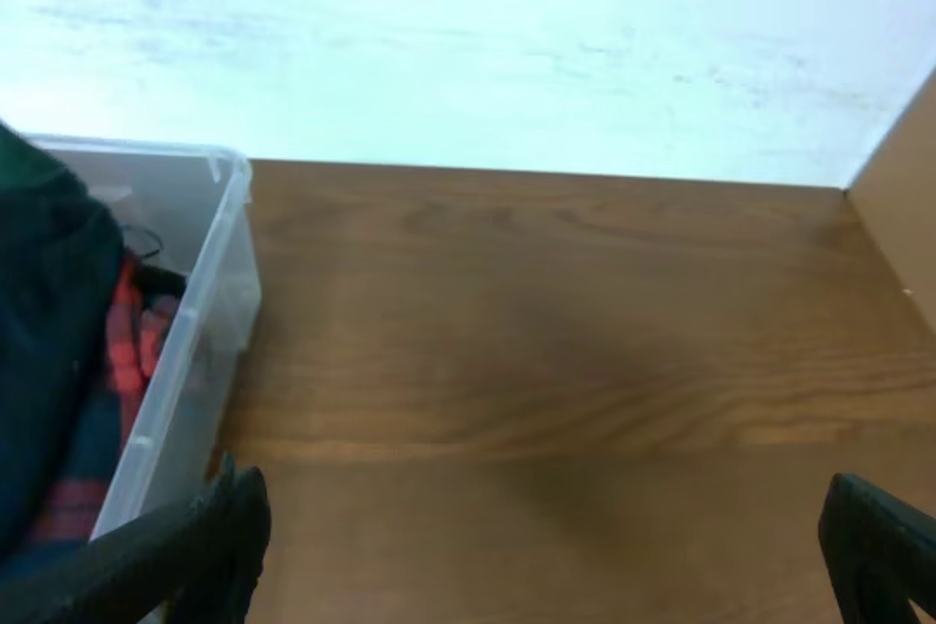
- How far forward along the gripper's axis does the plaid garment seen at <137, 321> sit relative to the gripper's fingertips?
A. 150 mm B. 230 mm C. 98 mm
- B
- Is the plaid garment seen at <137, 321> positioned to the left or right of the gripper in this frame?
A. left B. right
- A
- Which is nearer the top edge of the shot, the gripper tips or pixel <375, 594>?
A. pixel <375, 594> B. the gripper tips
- B
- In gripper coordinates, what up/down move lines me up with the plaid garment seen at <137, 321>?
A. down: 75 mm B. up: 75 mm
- A
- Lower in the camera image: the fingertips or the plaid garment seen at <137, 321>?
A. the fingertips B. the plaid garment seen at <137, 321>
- A
